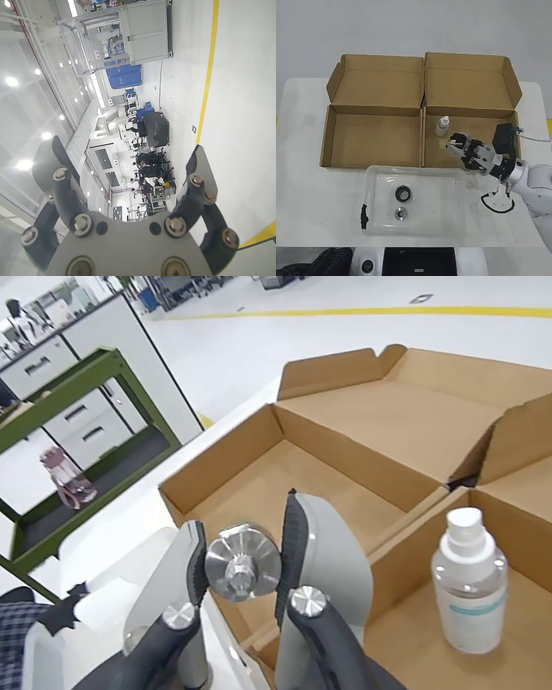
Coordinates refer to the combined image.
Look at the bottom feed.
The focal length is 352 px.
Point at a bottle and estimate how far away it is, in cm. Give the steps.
Position in the image: (470, 590)
Opposite edges: (433, 586), (507, 576)
Apparent span = sqrt((507 - 433)**2 + (586 - 576)**2) = 75 px
Physical span ~ 4.0 cm
Distance from the camera = focal length * physical span / apparent span = 352 * 4.0 / 75 = 18.8 cm
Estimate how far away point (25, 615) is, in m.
0.721
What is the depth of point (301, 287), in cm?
364.7
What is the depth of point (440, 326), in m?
1.829
